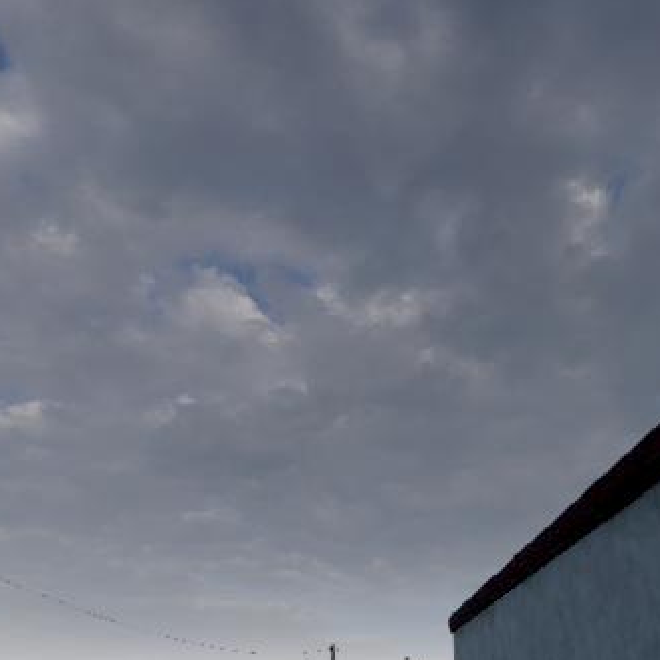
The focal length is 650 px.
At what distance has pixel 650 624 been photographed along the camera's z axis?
342 cm

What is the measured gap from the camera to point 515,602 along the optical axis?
6.63m

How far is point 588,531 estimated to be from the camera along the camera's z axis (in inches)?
178

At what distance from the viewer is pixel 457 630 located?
1052 centimetres

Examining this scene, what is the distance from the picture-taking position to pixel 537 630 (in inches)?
225

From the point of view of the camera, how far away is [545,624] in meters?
5.47

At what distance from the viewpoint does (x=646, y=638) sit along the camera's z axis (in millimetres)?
3453

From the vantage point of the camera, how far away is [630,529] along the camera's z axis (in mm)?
3834

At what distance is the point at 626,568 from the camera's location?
3.84 meters
